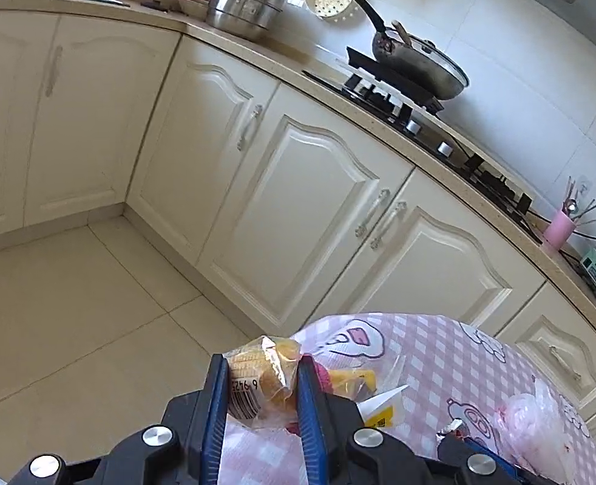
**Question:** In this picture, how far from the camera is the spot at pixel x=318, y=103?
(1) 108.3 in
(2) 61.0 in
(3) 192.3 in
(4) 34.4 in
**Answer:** 4

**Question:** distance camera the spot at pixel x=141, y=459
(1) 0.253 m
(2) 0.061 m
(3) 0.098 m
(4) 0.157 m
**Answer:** 2

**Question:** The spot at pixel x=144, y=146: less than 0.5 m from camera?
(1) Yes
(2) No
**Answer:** 2

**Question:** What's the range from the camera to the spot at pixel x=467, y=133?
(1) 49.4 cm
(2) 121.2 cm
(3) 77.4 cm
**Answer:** 2

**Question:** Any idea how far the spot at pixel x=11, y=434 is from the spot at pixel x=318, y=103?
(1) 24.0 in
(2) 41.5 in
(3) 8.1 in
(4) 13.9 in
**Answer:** 2

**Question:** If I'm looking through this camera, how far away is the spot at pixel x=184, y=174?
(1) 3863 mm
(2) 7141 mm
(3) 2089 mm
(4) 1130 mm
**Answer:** 4

